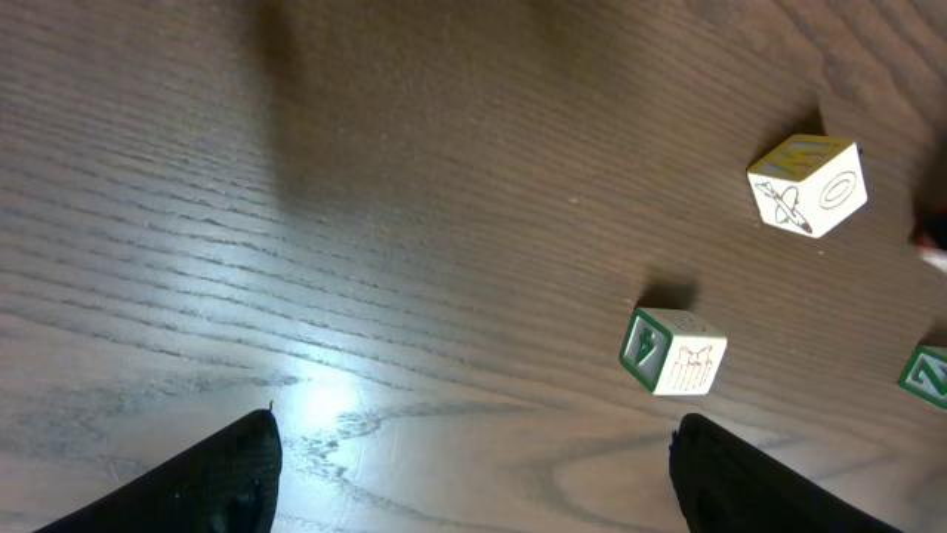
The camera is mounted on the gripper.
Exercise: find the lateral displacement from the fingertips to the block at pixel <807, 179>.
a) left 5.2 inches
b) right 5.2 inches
b
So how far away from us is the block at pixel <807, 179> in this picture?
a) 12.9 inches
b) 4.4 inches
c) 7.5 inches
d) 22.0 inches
c
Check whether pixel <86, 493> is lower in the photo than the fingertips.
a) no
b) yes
b
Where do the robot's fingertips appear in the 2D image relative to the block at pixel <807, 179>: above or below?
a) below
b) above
a
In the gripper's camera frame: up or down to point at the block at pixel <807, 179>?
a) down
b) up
b
